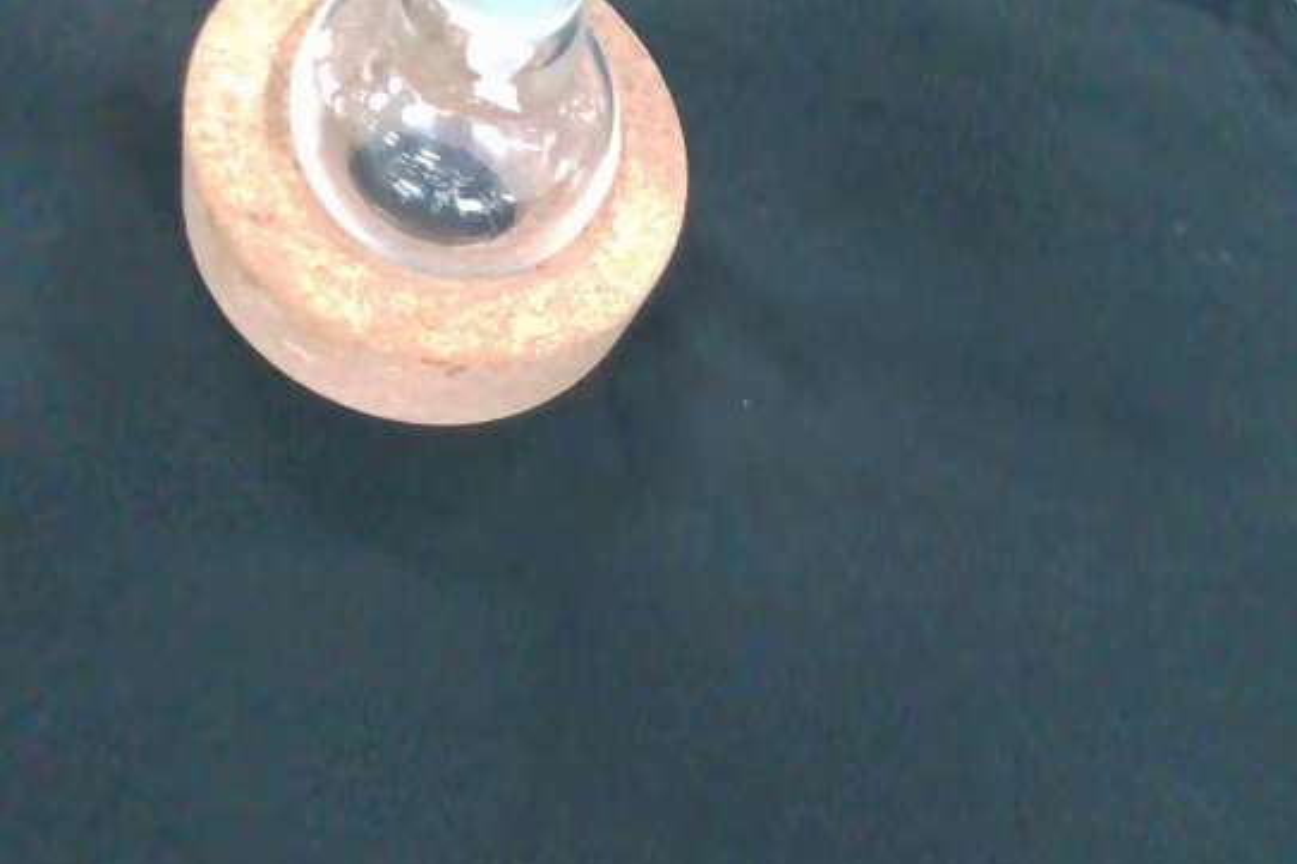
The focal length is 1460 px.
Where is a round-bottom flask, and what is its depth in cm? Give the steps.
Position in the image: (455, 116)
Endpoints: (293, 93), (616, 101)
Size in pixels = sqrt((616 - 293)**2 + (101 - 93)**2) = 323 px
True size ~ 4.9 cm
Depth = focal length * true size / size in pixels = 1460 * 4.9 / 323 = 22.1 cm
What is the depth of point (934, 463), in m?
0.282
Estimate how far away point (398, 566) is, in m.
0.238
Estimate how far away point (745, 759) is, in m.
0.251
